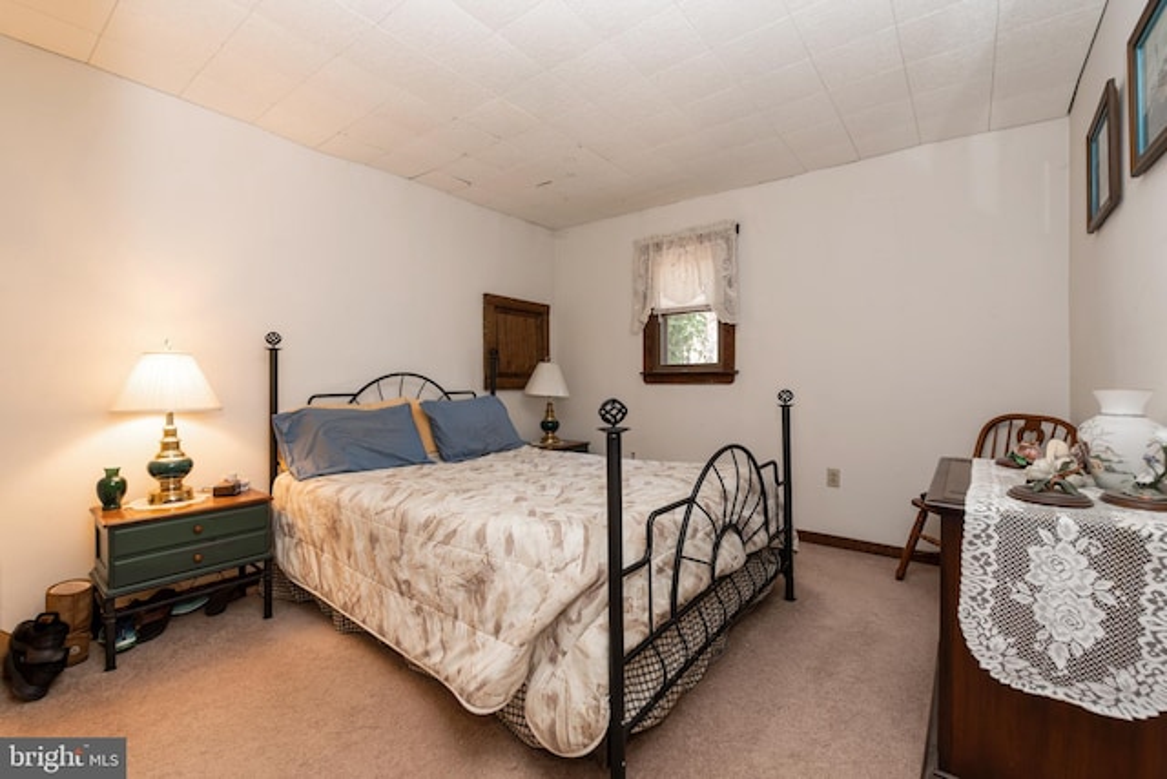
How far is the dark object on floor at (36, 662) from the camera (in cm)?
186.1
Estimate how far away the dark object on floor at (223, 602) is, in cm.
249.2
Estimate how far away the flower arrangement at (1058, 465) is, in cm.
128.7
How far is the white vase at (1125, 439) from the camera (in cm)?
127.1
